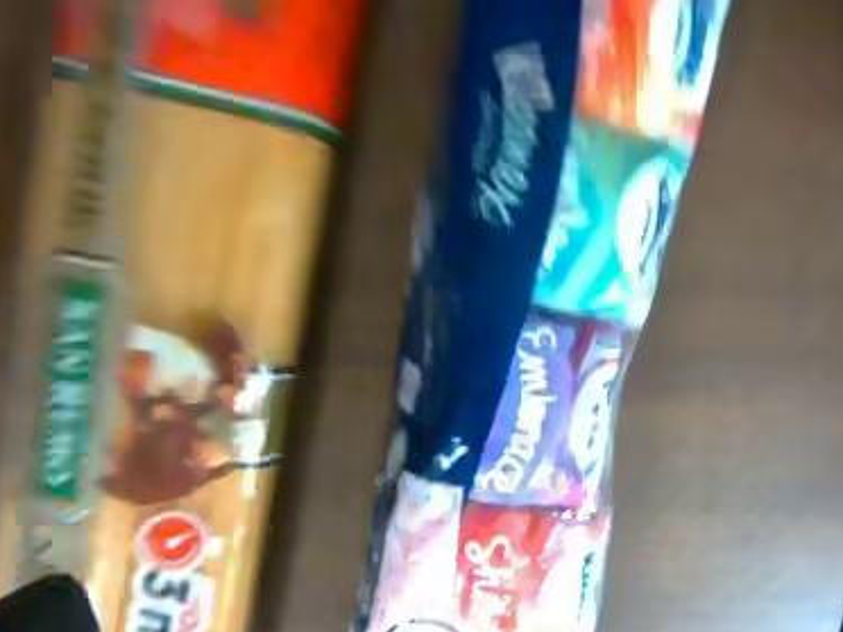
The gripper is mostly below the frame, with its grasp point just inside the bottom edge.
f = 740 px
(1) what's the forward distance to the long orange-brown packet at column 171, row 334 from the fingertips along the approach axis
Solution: 12.5 centimetres.
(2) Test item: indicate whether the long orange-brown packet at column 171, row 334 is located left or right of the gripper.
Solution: My answer: left.
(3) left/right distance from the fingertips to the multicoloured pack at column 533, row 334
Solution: Something like 1.3 centimetres right.
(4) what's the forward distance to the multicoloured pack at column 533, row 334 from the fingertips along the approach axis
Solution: About 10.9 centimetres.
